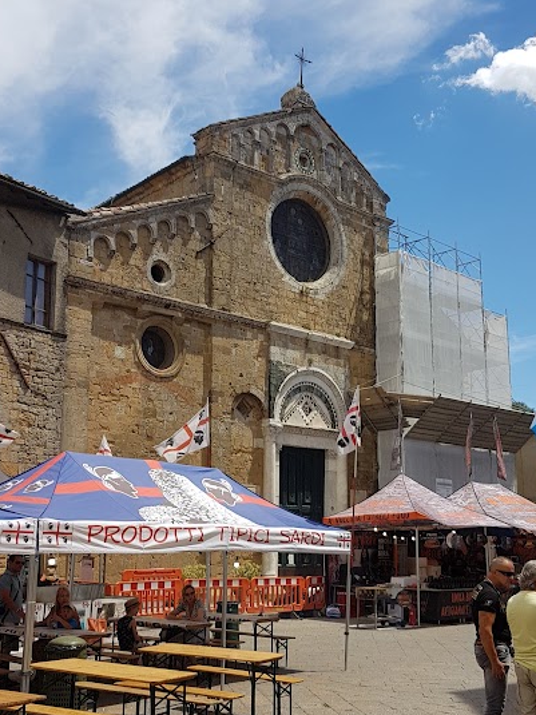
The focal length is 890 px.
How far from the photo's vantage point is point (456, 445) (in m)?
26.7

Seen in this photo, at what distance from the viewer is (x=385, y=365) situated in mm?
25486

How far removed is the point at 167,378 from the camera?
69.0 ft

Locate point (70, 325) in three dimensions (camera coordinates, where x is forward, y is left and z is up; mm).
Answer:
(19353, 4250, 688)

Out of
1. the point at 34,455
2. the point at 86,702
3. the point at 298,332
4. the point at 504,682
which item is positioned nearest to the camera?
the point at 504,682

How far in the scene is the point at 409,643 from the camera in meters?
15.5

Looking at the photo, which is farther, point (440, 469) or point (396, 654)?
point (440, 469)

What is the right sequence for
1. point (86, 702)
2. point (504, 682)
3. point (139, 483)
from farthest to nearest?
point (139, 483) → point (86, 702) → point (504, 682)

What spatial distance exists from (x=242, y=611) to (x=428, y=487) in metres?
9.31

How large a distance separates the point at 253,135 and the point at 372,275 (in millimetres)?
5584

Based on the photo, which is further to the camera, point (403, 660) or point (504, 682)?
point (403, 660)

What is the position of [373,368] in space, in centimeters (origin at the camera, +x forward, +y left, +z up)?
(2567, -308, -31)

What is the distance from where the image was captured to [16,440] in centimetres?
1675

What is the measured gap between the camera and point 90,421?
19.5 metres

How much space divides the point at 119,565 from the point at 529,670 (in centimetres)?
1421

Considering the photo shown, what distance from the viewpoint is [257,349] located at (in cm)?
2285

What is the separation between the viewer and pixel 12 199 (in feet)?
60.6

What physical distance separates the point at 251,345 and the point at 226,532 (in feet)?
40.2

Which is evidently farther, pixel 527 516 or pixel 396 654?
pixel 527 516

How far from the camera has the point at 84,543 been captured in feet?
30.8

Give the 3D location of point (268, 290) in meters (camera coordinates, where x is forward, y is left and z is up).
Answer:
(23.46, -0.01, 1.76)

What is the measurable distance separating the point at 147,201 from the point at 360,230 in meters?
6.44

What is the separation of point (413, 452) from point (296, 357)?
474 cm
